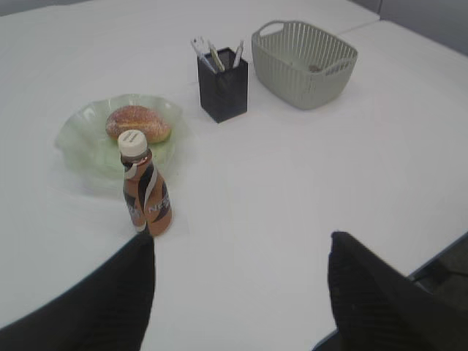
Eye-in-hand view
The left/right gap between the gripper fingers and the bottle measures 4.6 inches to the left.
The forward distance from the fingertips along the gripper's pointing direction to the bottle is 12.4 inches.
